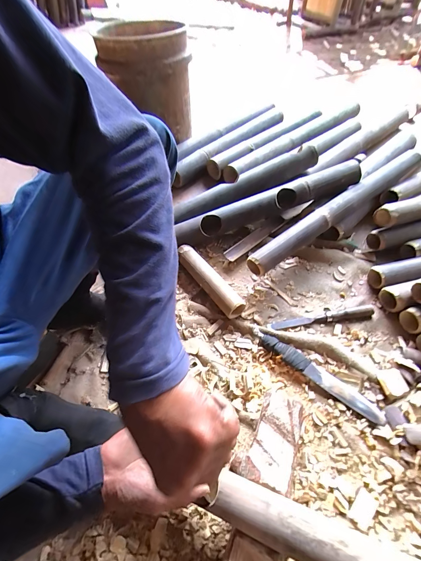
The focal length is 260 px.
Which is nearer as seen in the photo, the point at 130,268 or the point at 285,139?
the point at 130,268

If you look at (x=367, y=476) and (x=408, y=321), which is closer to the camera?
(x=367, y=476)

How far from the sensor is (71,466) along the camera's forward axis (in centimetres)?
30.5

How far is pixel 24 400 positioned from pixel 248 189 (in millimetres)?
691

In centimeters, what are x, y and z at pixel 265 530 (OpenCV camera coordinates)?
(7.0, 32.3, 33.6)

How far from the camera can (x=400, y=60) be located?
1621 millimetres

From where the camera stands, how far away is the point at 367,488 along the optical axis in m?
0.423

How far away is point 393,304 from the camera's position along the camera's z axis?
0.591m

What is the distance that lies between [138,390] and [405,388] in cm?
53.0

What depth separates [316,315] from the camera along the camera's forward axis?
603 millimetres

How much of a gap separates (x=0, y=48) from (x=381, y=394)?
2.200 feet

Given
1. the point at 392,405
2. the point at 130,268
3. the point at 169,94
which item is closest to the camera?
the point at 130,268

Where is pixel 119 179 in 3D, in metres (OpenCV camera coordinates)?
(-0.077, -0.086, 0.221)

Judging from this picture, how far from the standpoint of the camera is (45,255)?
0.399 meters

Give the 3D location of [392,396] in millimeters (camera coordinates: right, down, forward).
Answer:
(340, 218, 486)

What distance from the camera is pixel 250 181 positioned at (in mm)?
760

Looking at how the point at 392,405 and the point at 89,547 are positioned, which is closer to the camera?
the point at 89,547

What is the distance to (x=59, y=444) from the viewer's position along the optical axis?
10.59 inches

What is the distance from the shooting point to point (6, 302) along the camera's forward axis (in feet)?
1.198

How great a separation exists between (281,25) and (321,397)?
2670 mm

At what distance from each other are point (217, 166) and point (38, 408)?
0.827 meters

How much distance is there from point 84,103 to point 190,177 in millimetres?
787

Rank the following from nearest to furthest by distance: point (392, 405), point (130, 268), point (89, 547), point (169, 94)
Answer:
1. point (130, 268)
2. point (89, 547)
3. point (392, 405)
4. point (169, 94)
